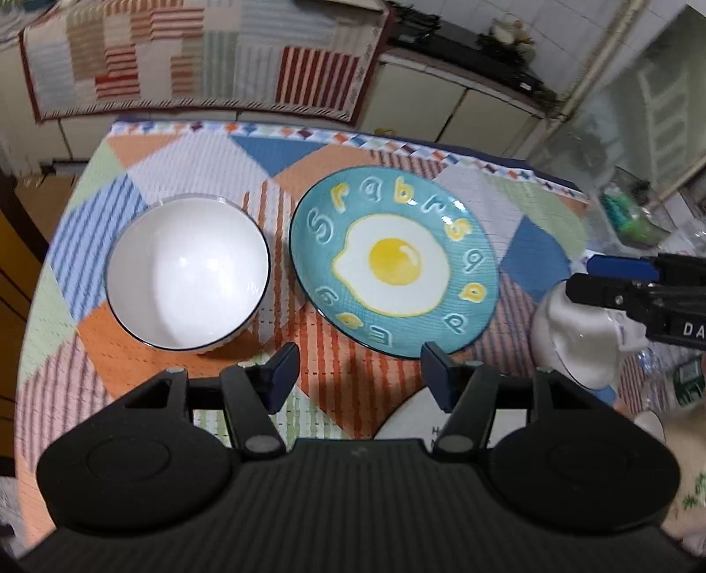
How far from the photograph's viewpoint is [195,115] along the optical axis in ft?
3.241

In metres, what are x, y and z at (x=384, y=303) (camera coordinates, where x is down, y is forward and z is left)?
(0.027, 0.277, -0.024)

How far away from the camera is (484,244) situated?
1.018 feet

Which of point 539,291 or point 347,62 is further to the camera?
point 347,62

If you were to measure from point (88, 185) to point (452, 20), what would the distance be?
1.487 meters

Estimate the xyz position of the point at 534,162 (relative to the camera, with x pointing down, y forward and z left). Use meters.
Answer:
(-0.407, 1.050, -0.663)

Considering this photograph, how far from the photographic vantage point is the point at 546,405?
0.220 ft

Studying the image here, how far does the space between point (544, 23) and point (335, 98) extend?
42.34 inches

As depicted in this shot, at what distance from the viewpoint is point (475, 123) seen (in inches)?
44.98

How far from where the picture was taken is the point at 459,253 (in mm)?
320

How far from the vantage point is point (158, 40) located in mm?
698

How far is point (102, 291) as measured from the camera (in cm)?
21.7

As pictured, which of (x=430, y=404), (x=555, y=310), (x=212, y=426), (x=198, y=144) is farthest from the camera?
(x=198, y=144)

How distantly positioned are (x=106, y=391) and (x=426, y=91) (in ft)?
3.911

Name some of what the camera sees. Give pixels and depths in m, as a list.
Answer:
- white sun plate (417, 419): 0.227 m
- table (177, 154): 0.306 m
- white bowl (188, 273): 0.235 m
- green basket (636, 212): 0.337 m

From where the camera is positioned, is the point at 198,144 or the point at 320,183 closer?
the point at 320,183

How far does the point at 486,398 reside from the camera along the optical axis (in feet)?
0.255

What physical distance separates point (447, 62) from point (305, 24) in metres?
0.516
